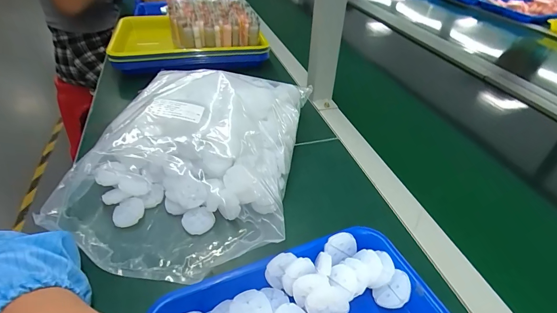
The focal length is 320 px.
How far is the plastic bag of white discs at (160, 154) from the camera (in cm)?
42.1
